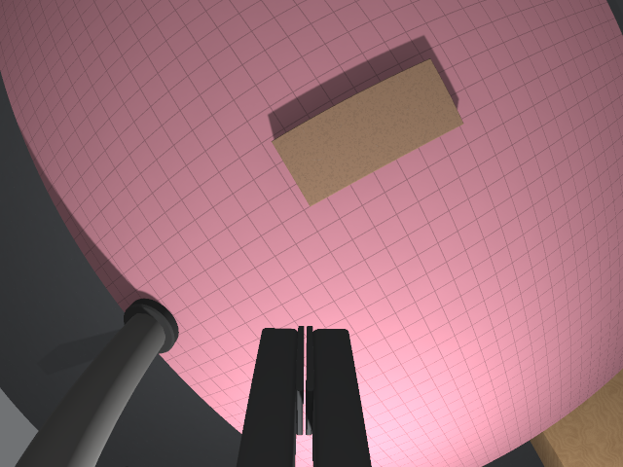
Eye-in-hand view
### Give me the range from the camera to the box at (368, 131).
The depth is 30.7 centimetres.

### I want to know how far pixel (179, 356) is from the camera.
Somewhere near 43.1 centimetres.

### is pixel (336, 35) closer than 13 centimetres to the camera
no

### Check the photo: how much farther is pixel (541, 393) than pixel (93, 128)?
12.9 centimetres.

